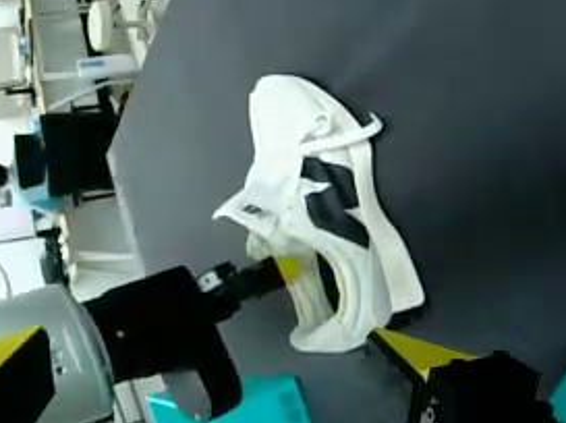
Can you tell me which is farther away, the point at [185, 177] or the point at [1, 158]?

the point at [1, 158]

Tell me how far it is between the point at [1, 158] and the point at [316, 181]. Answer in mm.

3444 mm

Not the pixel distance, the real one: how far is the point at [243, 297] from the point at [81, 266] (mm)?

2851 mm

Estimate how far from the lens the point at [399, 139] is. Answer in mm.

386 mm

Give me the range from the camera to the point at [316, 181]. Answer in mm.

401 mm

